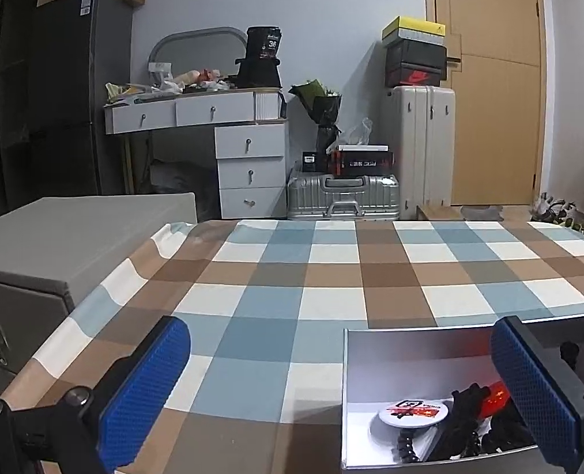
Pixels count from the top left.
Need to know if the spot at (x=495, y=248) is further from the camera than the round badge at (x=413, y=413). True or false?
True
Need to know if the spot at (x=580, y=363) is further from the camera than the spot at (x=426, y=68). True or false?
False
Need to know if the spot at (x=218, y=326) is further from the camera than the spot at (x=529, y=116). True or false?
False
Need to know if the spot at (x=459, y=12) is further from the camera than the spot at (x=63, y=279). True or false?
True
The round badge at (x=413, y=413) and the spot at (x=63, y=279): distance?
That's roughly 329 mm.
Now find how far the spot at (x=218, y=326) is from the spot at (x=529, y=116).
I get 2463 mm.
